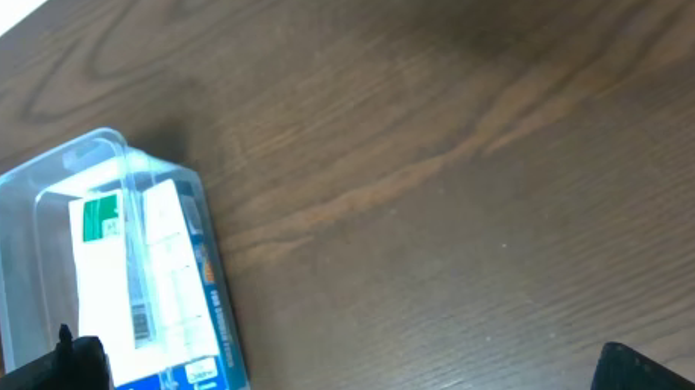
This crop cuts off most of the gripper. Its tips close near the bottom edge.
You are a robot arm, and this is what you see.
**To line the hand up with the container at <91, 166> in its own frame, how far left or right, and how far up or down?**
The alignment correction needed for the container at <91, 166> in the gripper frame is 7.8 inches left and 2.4 inches down.

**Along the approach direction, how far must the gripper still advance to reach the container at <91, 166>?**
About 11.0 inches along the axis.

